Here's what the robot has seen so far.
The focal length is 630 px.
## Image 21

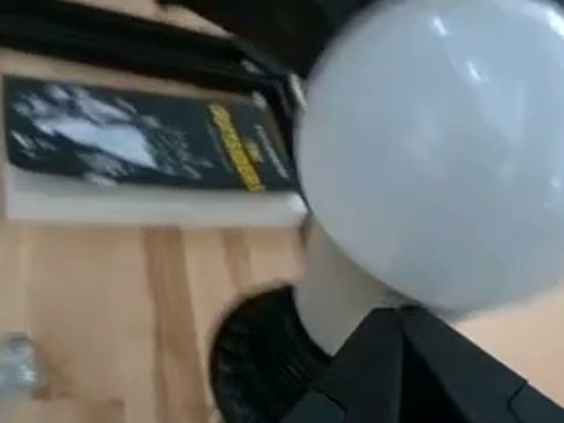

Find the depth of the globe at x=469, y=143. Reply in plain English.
The globe at x=469, y=143 sits 9.8 cm from the camera.
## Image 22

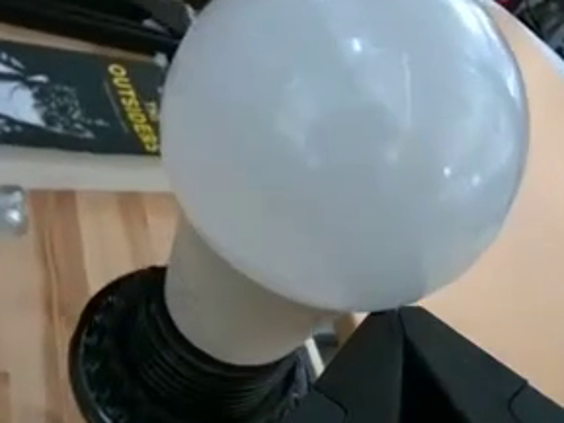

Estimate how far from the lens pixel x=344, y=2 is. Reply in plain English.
Pixel x=344, y=2 sits 11.4 cm from the camera.
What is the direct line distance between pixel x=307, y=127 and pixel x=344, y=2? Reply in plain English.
Pixel x=344, y=2 lies at a distance from pixel x=307, y=127 of about 2.4 cm.
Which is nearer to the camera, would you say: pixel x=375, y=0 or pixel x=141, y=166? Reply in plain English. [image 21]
In the depth comparison of pixel x=375, y=0 and pixel x=141, y=166, the closer one is pixel x=375, y=0.
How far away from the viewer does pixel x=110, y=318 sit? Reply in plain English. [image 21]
Pixel x=110, y=318 lies at roughly 38.4 cm from the camera.
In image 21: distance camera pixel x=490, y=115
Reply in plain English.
The range from the camera to pixel x=490, y=115 is 9.8 cm.
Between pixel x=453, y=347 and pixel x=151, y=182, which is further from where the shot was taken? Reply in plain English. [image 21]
Of pixel x=151, y=182 and pixel x=453, y=347, the more remote from the camera is pixel x=151, y=182.
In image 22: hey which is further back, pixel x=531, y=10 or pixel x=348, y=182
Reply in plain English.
Between pixel x=531, y=10 and pixel x=348, y=182, the object deeper in the scene is pixel x=531, y=10.
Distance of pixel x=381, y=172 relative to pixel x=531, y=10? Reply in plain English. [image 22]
The estimated distance from pixel x=381, y=172 to pixel x=531, y=10 is 326.9 cm.
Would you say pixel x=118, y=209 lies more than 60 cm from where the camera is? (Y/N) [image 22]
N.
